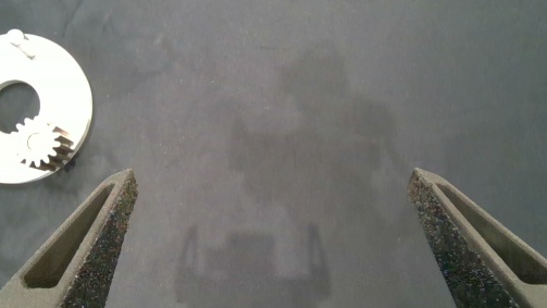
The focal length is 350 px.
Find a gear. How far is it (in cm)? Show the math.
Position in the image: (45, 143)
Edges: (32, 166), (51, 124)
Size in the image = √((51 - 32)² + (166 - 124)²) = 46 px
Physical size ≈ 3.9 cm
Depth = focal length × physical size / size in the image = 350 × 3.9 / 46 = 29.7 cm
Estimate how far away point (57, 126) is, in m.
0.30
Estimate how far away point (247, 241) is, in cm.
31.2
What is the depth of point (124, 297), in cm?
30.9
